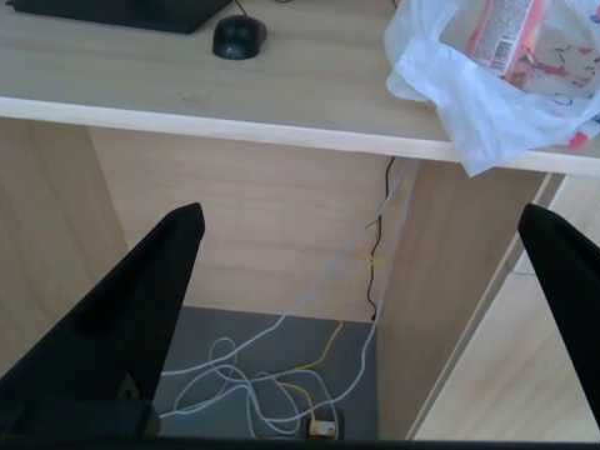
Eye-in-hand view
Who is nearer to the camera, the counter @ (185, 86) or point (380, 369)? Answer: counter @ (185, 86)
Find the distance between point (430, 70) and the camera. Answer in centimetres. Digits only. Answer: 28.7
I want to know how far point (411, 284) is from the camera. Answer in centimetres. Digits only. Answer: 81.9
Straight-line distance, point (430, 70) to the counter @ (185, 86) in centimetres? Digits only. Answer: 21.9
